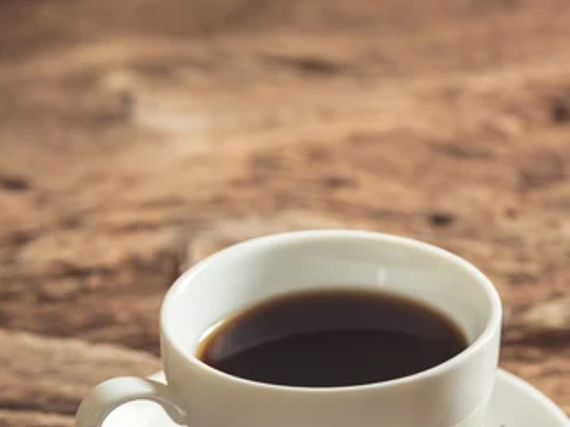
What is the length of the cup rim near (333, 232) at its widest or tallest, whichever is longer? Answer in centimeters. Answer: That's around 8.9 cm.
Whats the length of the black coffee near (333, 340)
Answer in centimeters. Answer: I'd put the black coffee near (333, 340) at 7.2 cm.
